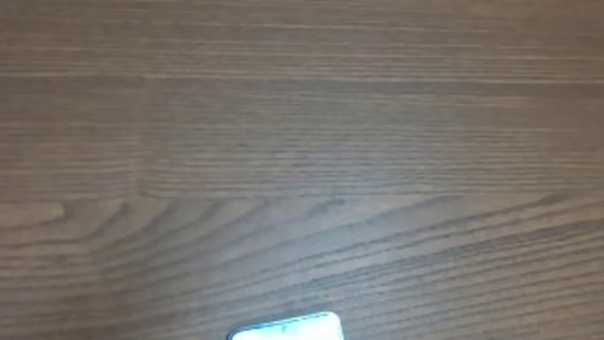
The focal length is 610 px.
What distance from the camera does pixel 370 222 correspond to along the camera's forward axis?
0.437 metres

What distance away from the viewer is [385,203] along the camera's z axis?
1.453 feet

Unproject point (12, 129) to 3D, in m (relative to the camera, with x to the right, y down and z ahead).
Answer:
(-0.188, -0.025, 0.421)

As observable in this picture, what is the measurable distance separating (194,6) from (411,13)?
0.168 m

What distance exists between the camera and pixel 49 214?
1.337ft

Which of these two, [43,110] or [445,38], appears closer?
[43,110]

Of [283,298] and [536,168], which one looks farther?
[536,168]

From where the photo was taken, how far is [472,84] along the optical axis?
0.484 meters

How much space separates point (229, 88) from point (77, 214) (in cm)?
13.6

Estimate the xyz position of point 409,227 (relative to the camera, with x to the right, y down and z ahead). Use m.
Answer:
(0.080, 0.043, 0.440)

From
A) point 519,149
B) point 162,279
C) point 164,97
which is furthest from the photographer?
point 519,149

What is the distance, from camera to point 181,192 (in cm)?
42.4

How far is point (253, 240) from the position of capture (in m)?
0.421

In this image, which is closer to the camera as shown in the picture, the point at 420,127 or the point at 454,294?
the point at 454,294

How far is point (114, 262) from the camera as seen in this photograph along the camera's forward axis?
15.90 inches

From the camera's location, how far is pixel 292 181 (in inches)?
17.22

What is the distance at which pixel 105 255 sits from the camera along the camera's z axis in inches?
15.93

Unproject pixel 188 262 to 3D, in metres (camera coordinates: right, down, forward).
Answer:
(-0.075, 0.063, 0.411)

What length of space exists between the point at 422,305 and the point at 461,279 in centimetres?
3.7

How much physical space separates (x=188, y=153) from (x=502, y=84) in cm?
25.4

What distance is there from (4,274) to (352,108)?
259mm

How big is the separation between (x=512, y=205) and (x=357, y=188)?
12.4cm

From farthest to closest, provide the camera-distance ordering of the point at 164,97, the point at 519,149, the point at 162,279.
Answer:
the point at 519,149 → the point at 164,97 → the point at 162,279
